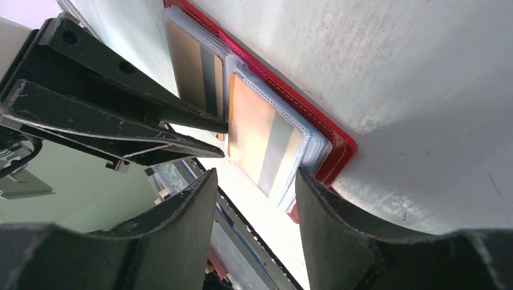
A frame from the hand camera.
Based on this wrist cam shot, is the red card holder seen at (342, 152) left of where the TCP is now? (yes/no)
no

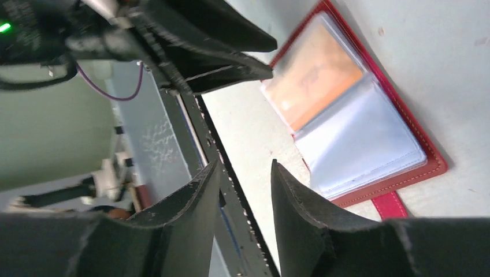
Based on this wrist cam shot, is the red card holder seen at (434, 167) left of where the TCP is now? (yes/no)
no

